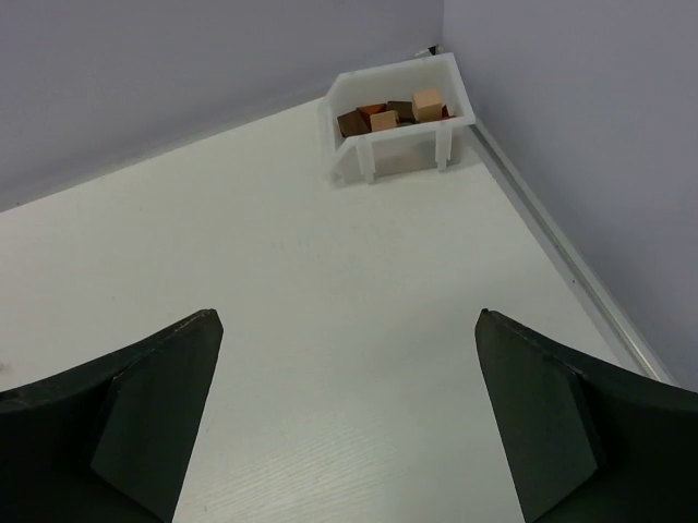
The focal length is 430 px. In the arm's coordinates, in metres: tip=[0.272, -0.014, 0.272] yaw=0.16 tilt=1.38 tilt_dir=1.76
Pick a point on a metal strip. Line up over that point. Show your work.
Metal strip: pixel (567, 262)
Where the gripper would land: (395, 435)
Offset right in the image ~ 0.195 m
Offset up in the image ~ 0.174 m
Image right, in the arm's axes = (cos(yaw), sin(yaw)) = (cos(0.16), sin(0.16)) = (0.987, 0.159)
Image up, in the arm's axes = (-sin(yaw), cos(yaw)) = (-0.159, 0.987)
Move = offset right * image right + offset up * image up = 0.195 * (0.987, 0.159) + 0.174 * (-0.159, 0.987) = (0.165, 0.203) m
Goal = tip + move = (0.272, -0.014) + (0.165, 0.203) = (0.437, 0.189) m
Distance to move = sqrt(0.165**2 + 0.203**2) = 0.262 m
Lined up before moving (within 0.02 m)? 0.262 >= 0.02, so no
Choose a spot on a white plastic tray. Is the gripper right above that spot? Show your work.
White plastic tray: pixel (376, 153)
Where the gripper would land: (395, 435)
Offset right in the image ~ -0.002 m
Offset up in the image ~ 0.300 m
Image right, in the arm's axes = (cos(yaw), sin(yaw)) = (cos(0.16), sin(0.16)) = (0.987, 0.159)
Image up, in the arm's axes = (-sin(yaw), cos(yaw)) = (-0.159, 0.987)
Move = offset right * image right + offset up * image up = -0.002 * (0.987, 0.159) + 0.300 * (-0.159, 0.987) = (-0.050, 0.296) m
Goal = tip + move = (0.272, -0.014) + (-0.050, 0.296) = (0.222, 0.282) m
Distance to move = sqrt((-0.050)**2 + 0.296**2) = 0.300 m
Lined up (within 0.02 m)? 0.300 >= 0.02, so no
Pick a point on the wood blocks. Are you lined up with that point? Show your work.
Wood blocks: pixel (393, 112)
Where the gripper would land: (395, 435)
Offset right in the image ~ 0.020 m
Offset up in the image ~ 0.355 m
Image right, in the arm's axes = (cos(yaw), sin(yaw)) = (cos(0.16), sin(0.16)) = (0.987, 0.159)
Image up, in the arm's axes = (-sin(yaw), cos(yaw)) = (-0.159, 0.987)
Move = offset right * image right + offset up * image up = 0.020 * (0.987, 0.159) + 0.355 * (-0.159, 0.987) = (-0.037, 0.354) m
Goal = tip + move = (0.272, -0.014) + (-0.037, 0.354) = (0.235, 0.340) m
Distance to move = sqrt((-0.037)**2 + 0.354**2) = 0.356 m
Lined up (within 0.02 m)? 0.356 >= 0.02, so no
